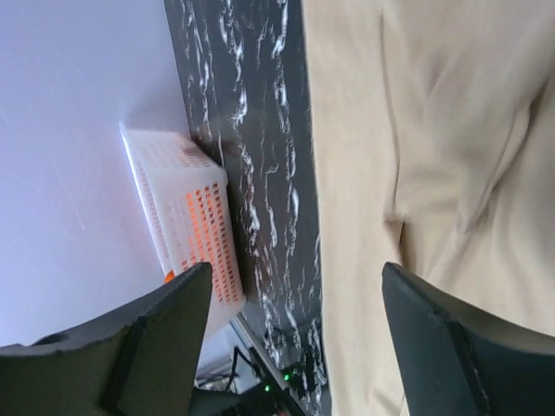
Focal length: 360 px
Q1. Would the basket near (180, 183) need to be nudged right or left to be horizontally centred in the image?
A1. right

Q2. Which direction, right or left, would a robot push the tan cloth near (428, 81) to get it to the basket near (180, 183)?
A2. left

Q3. For reaching the basket near (180, 183), does the tan cloth near (428, 81) go up or down in the picture?
A3. down

Q4. If the gripper moves 10 centimeters forward, will its fingertips overshoot the basket near (180, 183)? True or false?
A4. false

Q5. Relative to the tan cloth near (428, 81), is the basket near (180, 183) closer to or farther from the camera?
A5. farther

